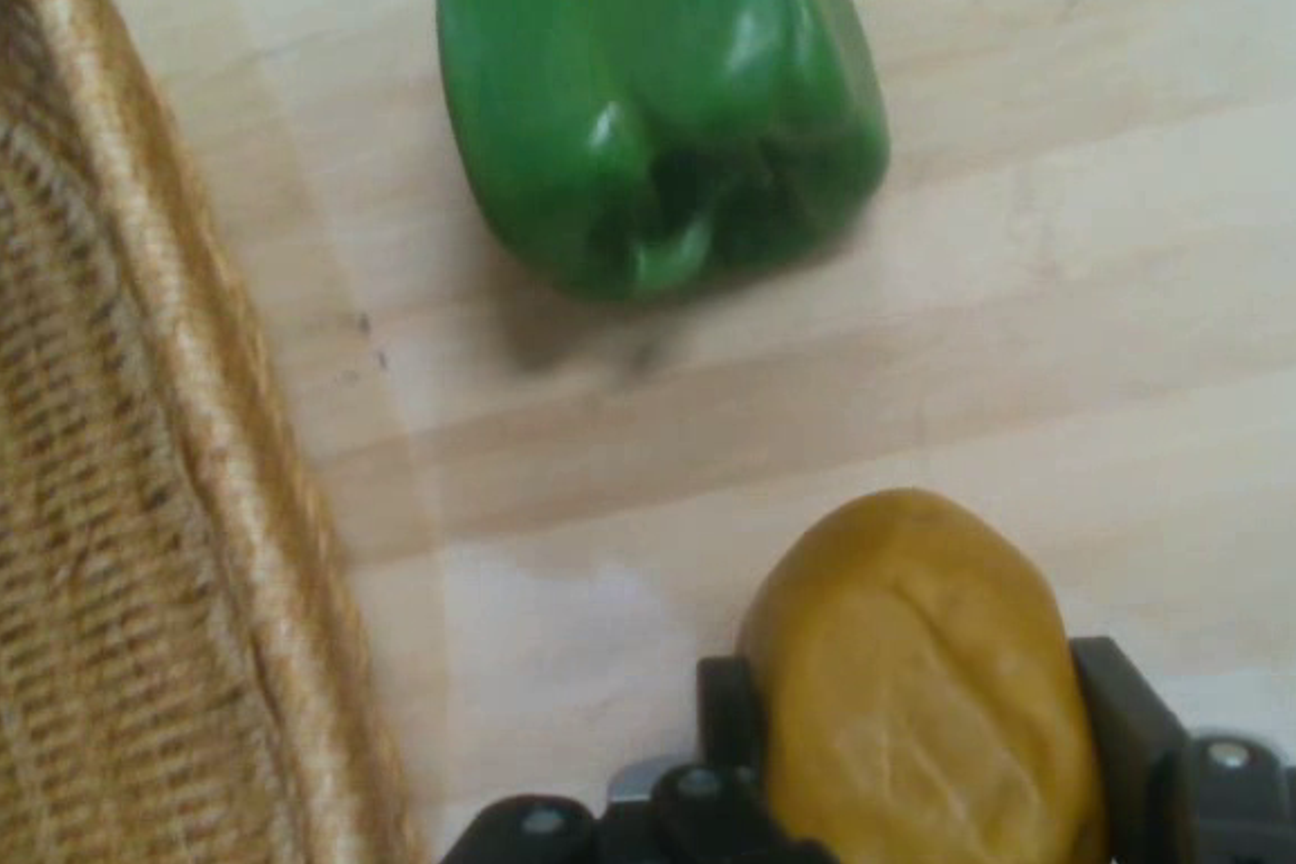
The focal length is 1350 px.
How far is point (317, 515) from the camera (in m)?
0.23
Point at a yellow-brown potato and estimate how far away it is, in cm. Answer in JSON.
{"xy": [901, 640], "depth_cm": 17.0}
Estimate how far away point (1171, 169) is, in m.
0.25
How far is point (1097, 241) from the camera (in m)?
0.25
